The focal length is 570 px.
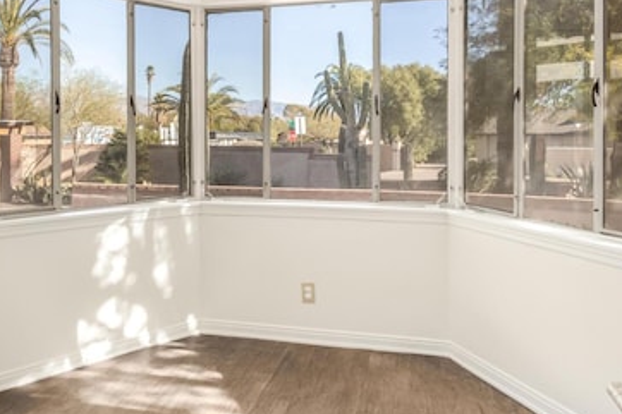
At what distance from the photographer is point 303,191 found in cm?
404

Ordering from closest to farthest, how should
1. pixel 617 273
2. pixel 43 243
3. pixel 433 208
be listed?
pixel 617 273, pixel 43 243, pixel 433 208

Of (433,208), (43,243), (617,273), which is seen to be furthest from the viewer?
(433,208)

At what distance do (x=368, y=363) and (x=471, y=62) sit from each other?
196 centimetres

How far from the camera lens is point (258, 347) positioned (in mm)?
3843

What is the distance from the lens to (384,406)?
3086mm

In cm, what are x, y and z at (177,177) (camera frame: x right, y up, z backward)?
(-95, 21, -399)

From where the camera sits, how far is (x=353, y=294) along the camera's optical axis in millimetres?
3872

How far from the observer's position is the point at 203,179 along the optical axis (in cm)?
407

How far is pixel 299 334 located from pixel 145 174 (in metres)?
1.50

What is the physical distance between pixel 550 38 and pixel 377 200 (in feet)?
4.82

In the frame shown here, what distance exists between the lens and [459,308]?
12.1 ft

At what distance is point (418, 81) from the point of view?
377 centimetres

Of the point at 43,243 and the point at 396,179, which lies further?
the point at 396,179

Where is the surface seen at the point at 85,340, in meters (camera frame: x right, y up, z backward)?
(-1.36, -0.80, -3.43)

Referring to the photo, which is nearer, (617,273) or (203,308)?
(617,273)

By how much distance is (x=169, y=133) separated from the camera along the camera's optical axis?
154 inches

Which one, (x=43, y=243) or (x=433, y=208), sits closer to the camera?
(x=43, y=243)

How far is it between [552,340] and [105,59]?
299 centimetres

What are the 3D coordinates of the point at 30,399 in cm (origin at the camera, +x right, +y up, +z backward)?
(-147, -100, -299)

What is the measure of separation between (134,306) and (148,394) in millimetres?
728

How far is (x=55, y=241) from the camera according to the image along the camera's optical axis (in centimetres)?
324

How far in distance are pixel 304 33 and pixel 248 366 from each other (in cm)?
221
